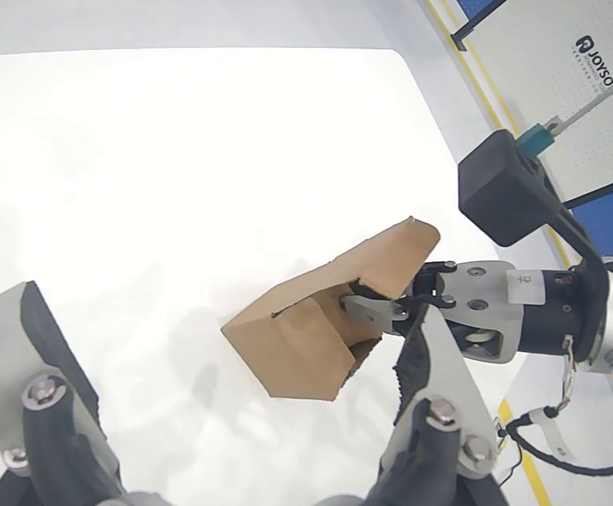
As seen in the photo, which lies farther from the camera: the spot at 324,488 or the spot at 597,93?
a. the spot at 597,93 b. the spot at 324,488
a. the spot at 597,93
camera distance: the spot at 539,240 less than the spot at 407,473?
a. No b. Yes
a. No
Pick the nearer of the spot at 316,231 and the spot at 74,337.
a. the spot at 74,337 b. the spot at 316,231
a. the spot at 74,337
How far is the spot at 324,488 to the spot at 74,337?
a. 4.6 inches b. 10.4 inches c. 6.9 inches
b. 10.4 inches
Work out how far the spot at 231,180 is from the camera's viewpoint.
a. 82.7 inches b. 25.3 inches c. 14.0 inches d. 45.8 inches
c. 14.0 inches
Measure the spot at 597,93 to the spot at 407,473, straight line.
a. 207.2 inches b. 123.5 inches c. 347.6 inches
b. 123.5 inches
